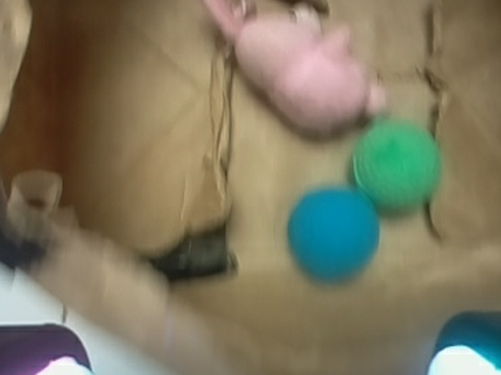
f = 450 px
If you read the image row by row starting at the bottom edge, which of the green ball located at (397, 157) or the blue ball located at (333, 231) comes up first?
the blue ball
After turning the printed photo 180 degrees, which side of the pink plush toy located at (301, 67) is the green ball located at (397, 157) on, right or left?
left
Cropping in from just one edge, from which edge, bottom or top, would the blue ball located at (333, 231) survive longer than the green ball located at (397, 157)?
top
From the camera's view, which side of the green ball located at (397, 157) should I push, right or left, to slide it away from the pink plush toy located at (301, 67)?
left
